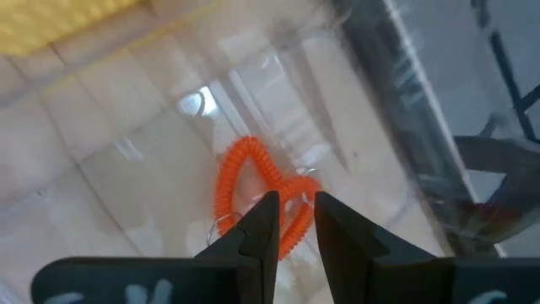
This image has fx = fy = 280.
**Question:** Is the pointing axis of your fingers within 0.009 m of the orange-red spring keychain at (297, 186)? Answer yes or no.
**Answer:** No

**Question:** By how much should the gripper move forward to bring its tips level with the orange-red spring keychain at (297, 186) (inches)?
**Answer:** It's 2 in.

